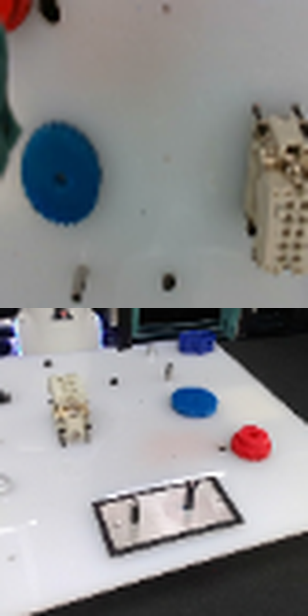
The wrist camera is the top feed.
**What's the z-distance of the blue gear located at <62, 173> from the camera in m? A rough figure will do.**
0.29 meters

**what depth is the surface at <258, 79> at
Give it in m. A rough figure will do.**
0.25 meters

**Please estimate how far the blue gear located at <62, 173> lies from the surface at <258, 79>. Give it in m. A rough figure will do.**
0.19 meters

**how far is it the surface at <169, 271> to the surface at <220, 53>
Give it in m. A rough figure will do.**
0.22 meters

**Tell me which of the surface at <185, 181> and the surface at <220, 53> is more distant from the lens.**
the surface at <185, 181>

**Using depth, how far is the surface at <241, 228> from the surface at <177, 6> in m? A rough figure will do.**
0.21 meters

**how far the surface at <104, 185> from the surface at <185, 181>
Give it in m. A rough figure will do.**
0.08 meters

